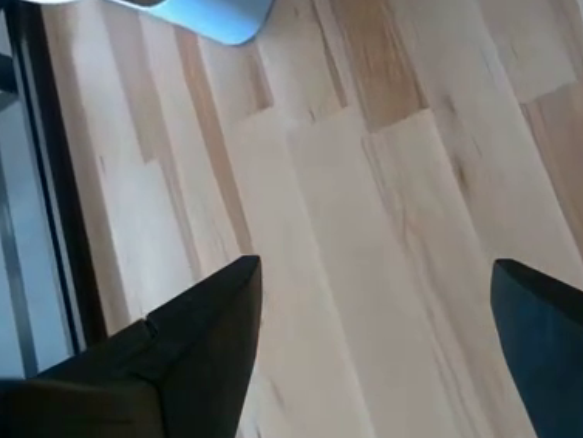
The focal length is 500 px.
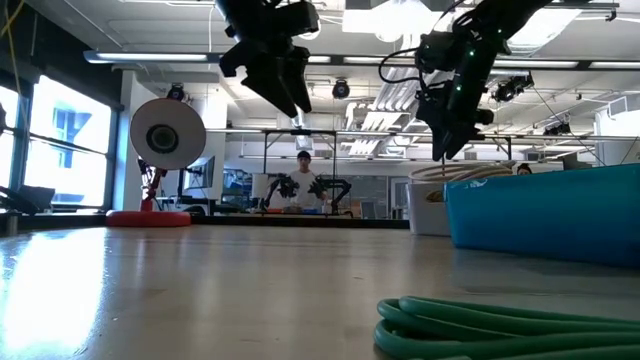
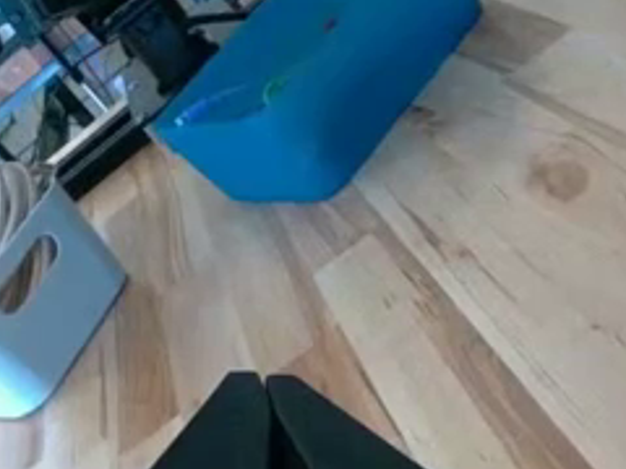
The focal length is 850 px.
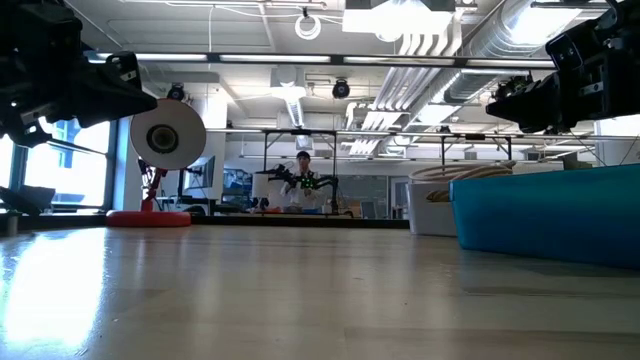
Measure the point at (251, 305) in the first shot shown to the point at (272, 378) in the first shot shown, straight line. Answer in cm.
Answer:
24 cm or so.
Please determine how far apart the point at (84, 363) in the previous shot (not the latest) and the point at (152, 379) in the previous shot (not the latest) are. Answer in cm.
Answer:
They're about 8 cm apart.
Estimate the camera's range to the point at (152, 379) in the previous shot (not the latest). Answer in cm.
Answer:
About 45 cm.
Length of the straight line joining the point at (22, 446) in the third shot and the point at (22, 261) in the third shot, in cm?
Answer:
I'd say 11 cm.
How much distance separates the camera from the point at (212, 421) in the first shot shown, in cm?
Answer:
About 8 cm.
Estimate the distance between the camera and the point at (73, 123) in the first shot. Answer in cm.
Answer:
Approximately 42 cm.
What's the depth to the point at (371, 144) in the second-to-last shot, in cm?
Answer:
Around 49 cm.
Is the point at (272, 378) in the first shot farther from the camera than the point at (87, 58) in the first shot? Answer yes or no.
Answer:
No
